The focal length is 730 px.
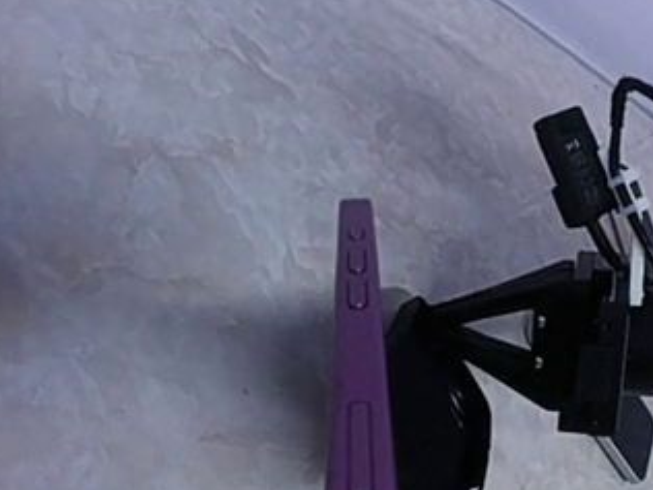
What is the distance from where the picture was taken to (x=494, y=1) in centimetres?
68.6

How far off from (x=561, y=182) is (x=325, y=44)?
175 millimetres

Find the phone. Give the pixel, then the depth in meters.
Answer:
[358,457], 0.081 meters

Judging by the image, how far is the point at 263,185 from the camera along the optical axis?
344 mm

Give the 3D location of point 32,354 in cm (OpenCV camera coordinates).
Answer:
(-10.1, 3.9, 23.6)

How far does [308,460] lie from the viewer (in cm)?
29.7

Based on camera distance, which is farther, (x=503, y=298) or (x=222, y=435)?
(x=503, y=298)

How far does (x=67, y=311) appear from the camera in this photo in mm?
251

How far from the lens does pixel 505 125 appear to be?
545 millimetres

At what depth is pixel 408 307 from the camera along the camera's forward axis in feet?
1.196

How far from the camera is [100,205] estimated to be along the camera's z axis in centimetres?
27.8

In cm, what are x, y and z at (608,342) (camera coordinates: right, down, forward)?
(12.1, 4.3, 29.7)

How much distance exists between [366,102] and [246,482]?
9.53 inches

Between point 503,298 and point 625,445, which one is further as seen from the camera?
point 625,445

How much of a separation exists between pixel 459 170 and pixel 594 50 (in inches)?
16.08

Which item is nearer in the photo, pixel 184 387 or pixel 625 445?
pixel 184 387

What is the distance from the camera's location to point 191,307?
11.40 inches

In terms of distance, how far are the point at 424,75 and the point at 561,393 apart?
0.841ft
